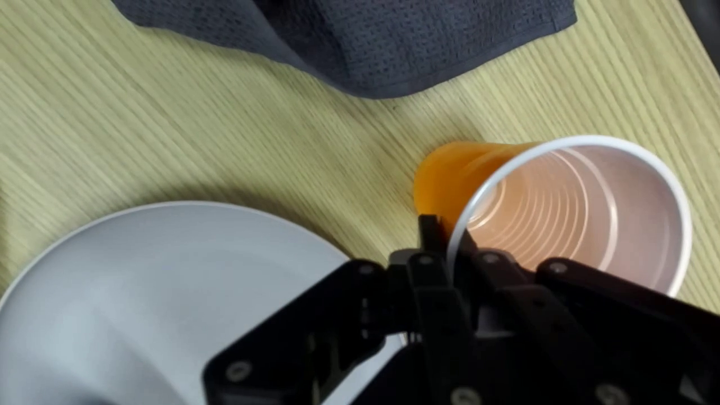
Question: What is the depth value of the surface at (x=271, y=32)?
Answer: 7.1 inches, roughly.

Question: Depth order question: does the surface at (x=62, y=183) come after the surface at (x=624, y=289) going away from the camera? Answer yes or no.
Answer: yes

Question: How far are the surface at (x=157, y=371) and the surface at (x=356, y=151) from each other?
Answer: Somewhere around 7.6 inches.

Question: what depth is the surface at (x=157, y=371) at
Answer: I'd estimate 10.6 inches.

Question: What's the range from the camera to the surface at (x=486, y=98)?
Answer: Estimated at 9.8 inches.

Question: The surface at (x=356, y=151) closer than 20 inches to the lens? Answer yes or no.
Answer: yes

